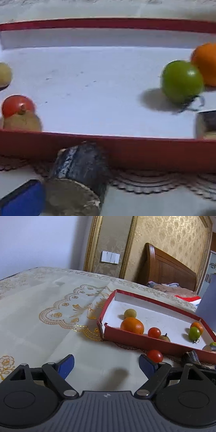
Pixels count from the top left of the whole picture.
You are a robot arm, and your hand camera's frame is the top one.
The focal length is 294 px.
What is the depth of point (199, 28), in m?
0.31
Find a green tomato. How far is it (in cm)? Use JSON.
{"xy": [181, 82], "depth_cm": 22.5}
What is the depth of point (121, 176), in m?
0.18
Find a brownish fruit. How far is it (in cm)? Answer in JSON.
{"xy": [22, 121], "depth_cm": 19.3}
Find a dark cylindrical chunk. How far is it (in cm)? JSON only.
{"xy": [78, 187], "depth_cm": 14.4}
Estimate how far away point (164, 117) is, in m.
0.23
